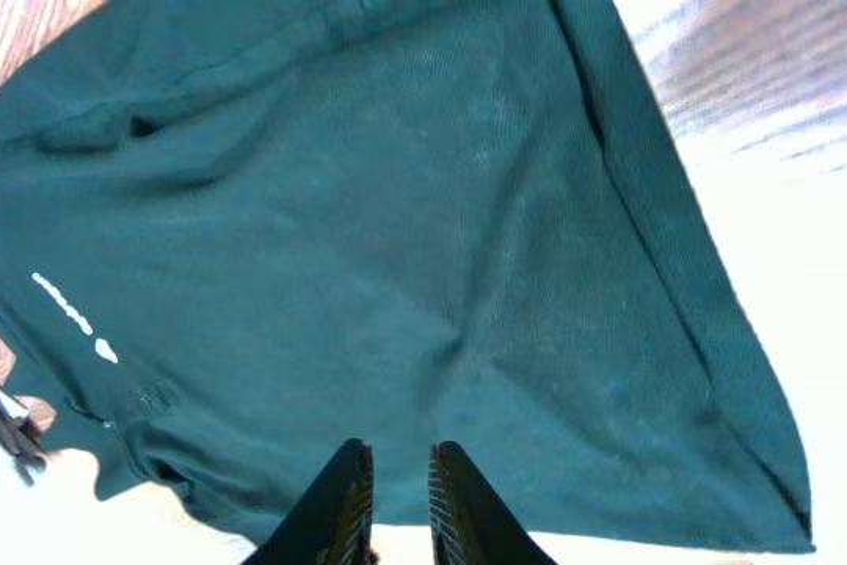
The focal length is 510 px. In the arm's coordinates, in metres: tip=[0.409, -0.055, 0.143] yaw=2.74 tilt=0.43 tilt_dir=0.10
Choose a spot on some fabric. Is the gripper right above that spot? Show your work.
Fabric: pixel (311, 220)
Going straight down, the gripper lands at: (534, 169)
Offset right in the image: about -0.106 m
Offset up in the image: about -0.045 m
Image right, in the arm's axes = (cos(yaw), sin(yaw)) = (cos(2.74), sin(2.74)) = (-0.920, 0.391)
Image up, in the arm's axes = (-sin(yaw), cos(yaw)) = (-0.391, -0.920)
Move = offset right * image right + offset up * image up = -0.106 * (-0.920, 0.391) + (-0.045) * (-0.391, -0.920) = (0.115, 0.000) m
Goal = tip + move = (0.409, -0.055) + (0.115, 0.000) = (0.524, -0.055) m
Length of the move = sqrt(0.115^2 + 0.000^2) = 0.115 m
Lined up (within 0.02 m)? 0.115 >= 0.02, so no
